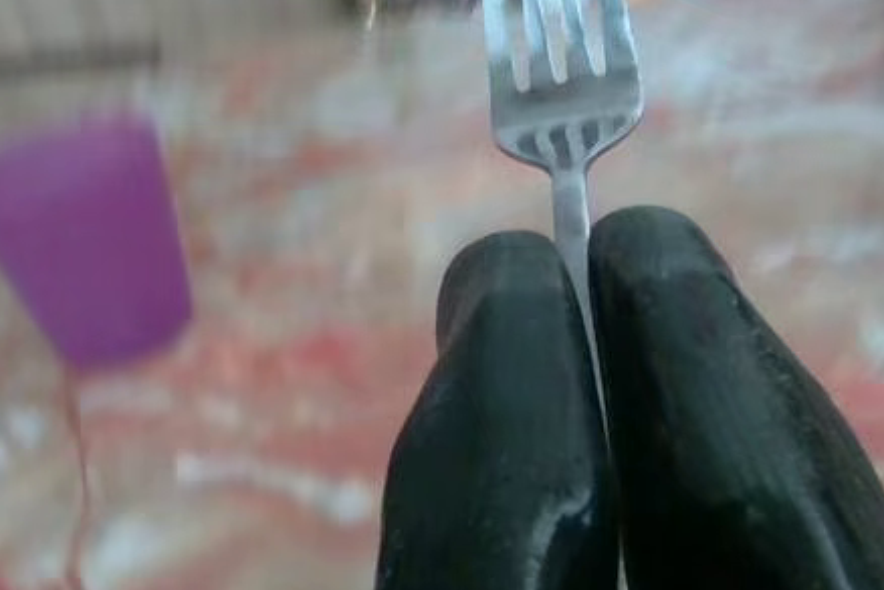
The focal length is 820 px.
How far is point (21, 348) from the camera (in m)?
0.340
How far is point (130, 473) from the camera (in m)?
0.261
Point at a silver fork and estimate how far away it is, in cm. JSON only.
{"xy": [556, 124], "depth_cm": 12.3}
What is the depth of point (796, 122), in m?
0.465
